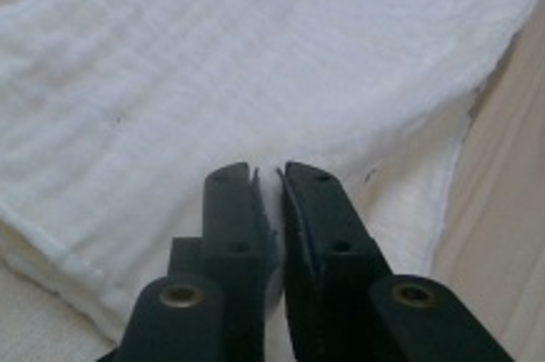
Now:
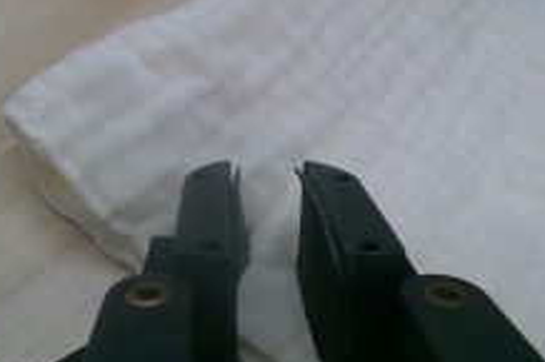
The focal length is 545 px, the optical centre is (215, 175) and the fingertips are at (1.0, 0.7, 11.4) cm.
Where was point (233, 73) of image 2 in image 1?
[54, 52]
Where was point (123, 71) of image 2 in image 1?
out of view
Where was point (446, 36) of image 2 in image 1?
[263, 11]
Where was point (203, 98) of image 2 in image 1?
[26, 74]
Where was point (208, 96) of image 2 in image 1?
[30, 73]
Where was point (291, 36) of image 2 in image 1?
[110, 18]
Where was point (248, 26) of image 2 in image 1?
[68, 13]
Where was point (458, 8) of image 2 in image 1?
out of view
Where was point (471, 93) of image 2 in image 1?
[283, 59]
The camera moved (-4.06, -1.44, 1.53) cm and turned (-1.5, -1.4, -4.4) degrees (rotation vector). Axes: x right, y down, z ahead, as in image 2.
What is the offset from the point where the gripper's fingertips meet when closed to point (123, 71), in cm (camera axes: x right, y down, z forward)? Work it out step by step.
Same point in image 1: out of view, so can't triangulate
Depth ≈ 10.1 cm
Right of the camera = (x - centre x) × depth / focal length = (123 - 215) × 10.1 / 545 = -1.7 cm
Down from the camera = (y - centre y) × depth / focal length = (71 - 175) × 10.1 / 545 = -1.9 cm
From the fingertips = (right, down, depth) - fingertips = (-1.7, -1.9, 10.1) - (1.0, 0.7, 11.4) = (-2.7, -2.6, -1.3) cm
If I closed now, would that point be between the fingertips? no
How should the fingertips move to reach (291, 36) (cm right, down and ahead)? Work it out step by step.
Same point in image 1: (110, 18)
Lens distortion: small
With the camera's turn undone = (110, 18) rotated by (1.5, 1.4, 4.4) degrees = (136, -4)
Parallax in x = 136 - 291 = -155 px
Pixels from centre = 136 - 215 = -79 px
Depth = (focal length × move right - pixels from centre × move ahead) / parallax = (545 × (-4.06) - (-79) × 1.53) / (-155) = (-2212.7 - (-120.87)) / (-155) = -2091.83 / (-155) = 13.5 cm
Right of the camera = (x - centre x) × depth / focal length = (291 - 215) × 13.5 / 545 = 1.9 cm
Down from the camera = (y - centre y) × depth / focal length = (36 - 175) × 13.5 / 545 = -3.4 cm
From the fingertips = (right, down, depth) - fingertips = (1.9, -3.4, 13.5) - (1.0, 0.7, 11.4) = (0.9, -4.1, 2.1) cm
If I closed now, would that point be between the fingertips? no
